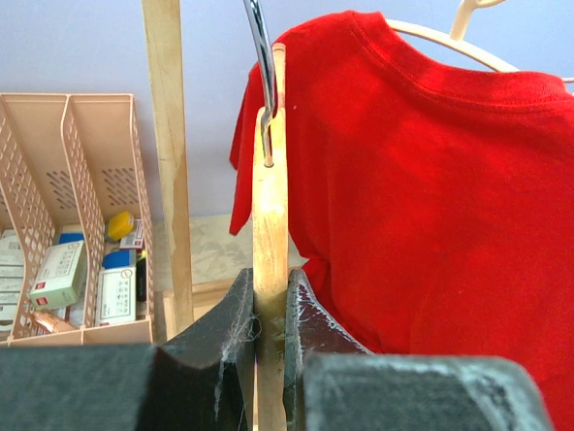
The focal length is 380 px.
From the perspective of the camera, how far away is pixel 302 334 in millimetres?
83

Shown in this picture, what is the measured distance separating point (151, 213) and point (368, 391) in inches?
29.35

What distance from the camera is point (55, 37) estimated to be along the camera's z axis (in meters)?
0.478

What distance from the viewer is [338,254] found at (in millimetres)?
506

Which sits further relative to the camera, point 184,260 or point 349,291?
point 349,291

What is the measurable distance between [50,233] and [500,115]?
0.681 meters

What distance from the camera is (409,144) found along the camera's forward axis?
11.89 inches

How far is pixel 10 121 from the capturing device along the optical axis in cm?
51.7

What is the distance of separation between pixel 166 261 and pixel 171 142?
0.496 metres

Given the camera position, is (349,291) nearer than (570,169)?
No

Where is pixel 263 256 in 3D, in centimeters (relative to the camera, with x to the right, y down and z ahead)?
(-0.7, 1.3, 11.7)

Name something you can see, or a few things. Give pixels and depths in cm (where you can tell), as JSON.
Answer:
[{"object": "red shirt", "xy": [447, 191], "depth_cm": 29.5}, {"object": "hanger", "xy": [270, 172]}]

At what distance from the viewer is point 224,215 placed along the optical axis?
2.555 feet

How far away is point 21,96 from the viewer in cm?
50.6

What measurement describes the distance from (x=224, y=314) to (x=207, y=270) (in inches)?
23.80

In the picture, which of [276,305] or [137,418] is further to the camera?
[276,305]

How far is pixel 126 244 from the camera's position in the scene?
2.190 feet

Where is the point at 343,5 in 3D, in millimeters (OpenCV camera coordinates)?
(82, -304, 540)
